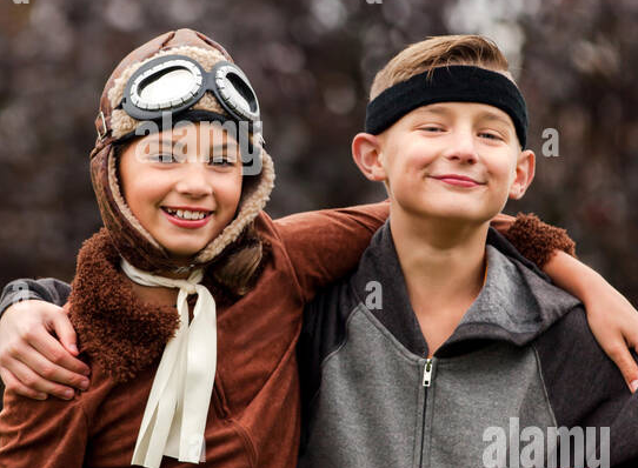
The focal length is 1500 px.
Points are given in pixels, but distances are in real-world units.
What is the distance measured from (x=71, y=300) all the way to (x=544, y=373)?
0.97 meters

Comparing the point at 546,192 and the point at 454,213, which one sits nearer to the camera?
the point at 454,213

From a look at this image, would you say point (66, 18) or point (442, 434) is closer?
point (442, 434)

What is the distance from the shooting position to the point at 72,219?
593 centimetres

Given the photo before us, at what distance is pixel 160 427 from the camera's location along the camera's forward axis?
2.86 meters

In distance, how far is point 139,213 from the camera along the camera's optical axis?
292cm

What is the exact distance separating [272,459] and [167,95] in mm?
752

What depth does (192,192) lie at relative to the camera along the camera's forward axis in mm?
2872

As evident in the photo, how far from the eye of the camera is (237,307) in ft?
9.97

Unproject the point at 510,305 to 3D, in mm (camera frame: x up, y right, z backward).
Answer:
(-144, 387, -3100)

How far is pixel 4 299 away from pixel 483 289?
1.00 m

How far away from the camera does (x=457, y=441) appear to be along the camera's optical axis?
303 cm

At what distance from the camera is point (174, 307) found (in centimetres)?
298

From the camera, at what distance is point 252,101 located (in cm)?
306

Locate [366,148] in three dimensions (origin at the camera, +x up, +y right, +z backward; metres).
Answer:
(0.18, 0.10, -3.21)

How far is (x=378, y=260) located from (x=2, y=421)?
2.81 feet

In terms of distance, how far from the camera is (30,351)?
2.85 meters

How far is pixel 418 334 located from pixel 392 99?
1.60 ft

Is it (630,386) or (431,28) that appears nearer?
(630,386)

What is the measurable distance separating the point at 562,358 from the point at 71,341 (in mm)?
992

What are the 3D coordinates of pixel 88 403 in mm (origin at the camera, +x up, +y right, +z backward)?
(-324, -438, -2840)
